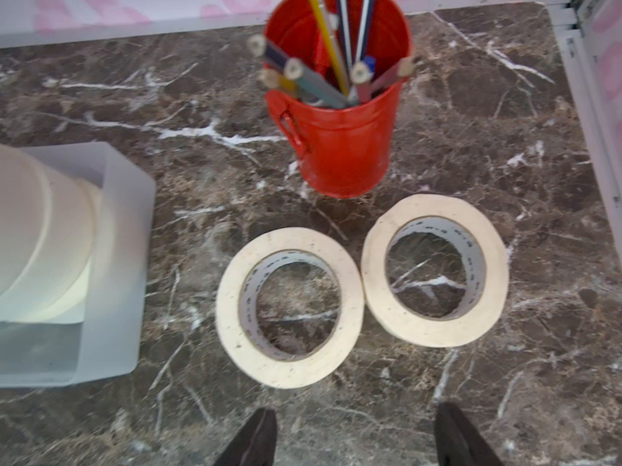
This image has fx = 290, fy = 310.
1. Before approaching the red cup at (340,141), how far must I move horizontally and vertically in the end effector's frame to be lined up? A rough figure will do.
left: 1 cm; up: 7 cm
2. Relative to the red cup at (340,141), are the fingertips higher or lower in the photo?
lower
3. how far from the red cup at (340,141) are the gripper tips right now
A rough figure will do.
approx. 16 cm
